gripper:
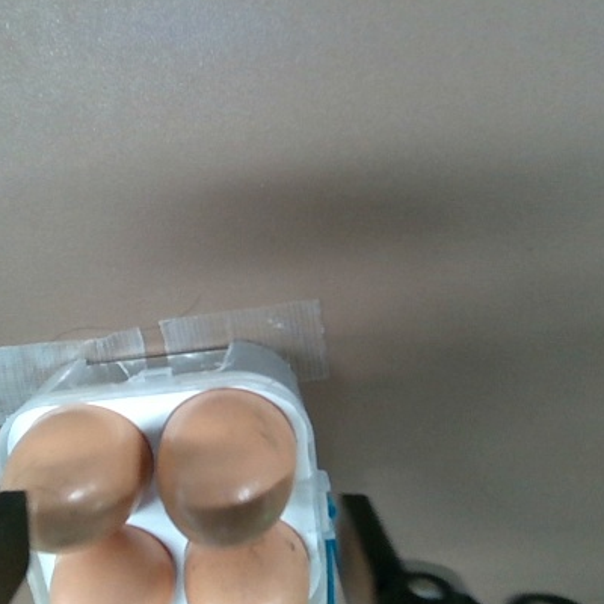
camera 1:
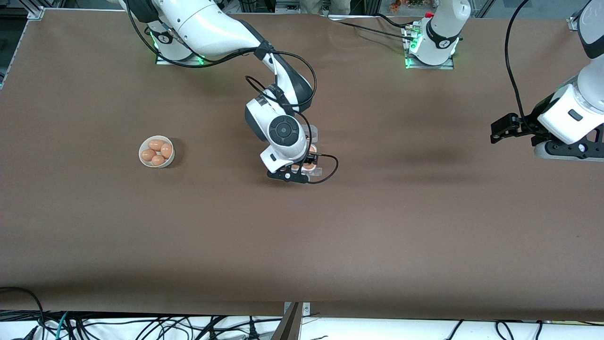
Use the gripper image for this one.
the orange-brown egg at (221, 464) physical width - 3.7 centimetres.
